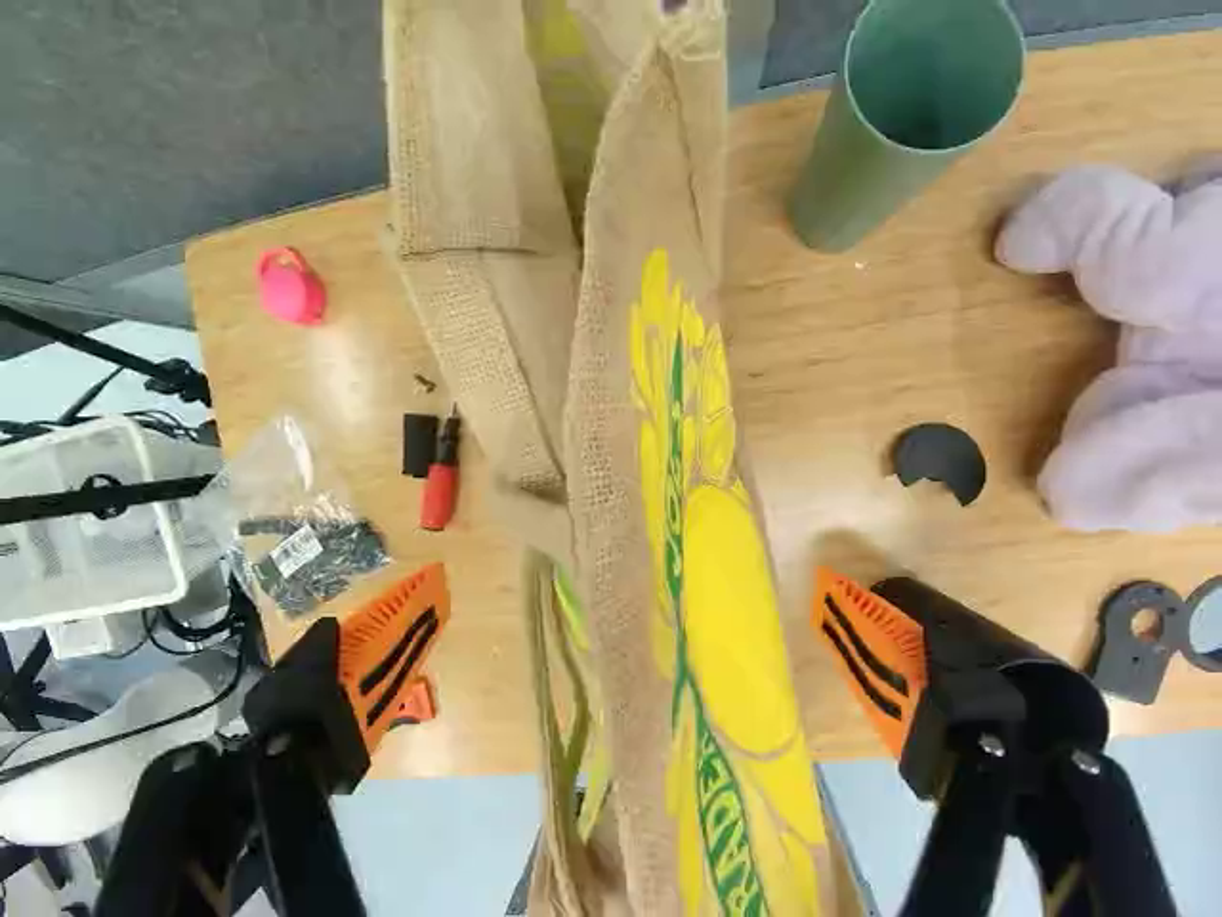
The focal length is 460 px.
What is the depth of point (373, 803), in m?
1.35
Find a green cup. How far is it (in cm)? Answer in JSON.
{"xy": [934, 86], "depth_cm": 26.0}
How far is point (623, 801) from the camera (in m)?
0.13
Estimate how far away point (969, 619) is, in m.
0.31
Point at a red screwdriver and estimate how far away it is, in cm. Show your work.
Pixel: (440, 476)
Edges: (434, 530), (449, 415)
Span in pixels = √((449 - 434)² + (530 - 415)²) = 116 px
Real span ≈ 11.1 cm
Distance = focal length × real span / span in pixels = 460 × 11.1 / 116 = 44.0 cm
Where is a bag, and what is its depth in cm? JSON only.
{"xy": [716, 629], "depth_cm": 25.2}
